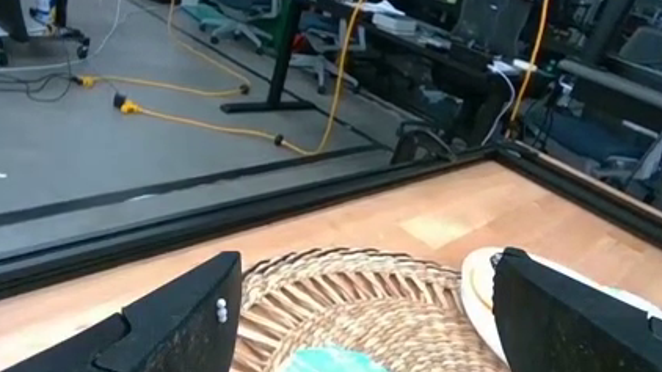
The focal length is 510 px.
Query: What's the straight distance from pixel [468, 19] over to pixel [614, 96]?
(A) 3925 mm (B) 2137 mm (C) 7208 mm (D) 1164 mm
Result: (B) 2137 mm
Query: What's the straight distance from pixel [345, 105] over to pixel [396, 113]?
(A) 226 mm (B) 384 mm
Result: (B) 384 mm
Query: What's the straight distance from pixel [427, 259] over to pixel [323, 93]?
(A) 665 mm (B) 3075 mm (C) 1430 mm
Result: (B) 3075 mm
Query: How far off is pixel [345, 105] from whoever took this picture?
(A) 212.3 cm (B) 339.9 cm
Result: (B) 339.9 cm
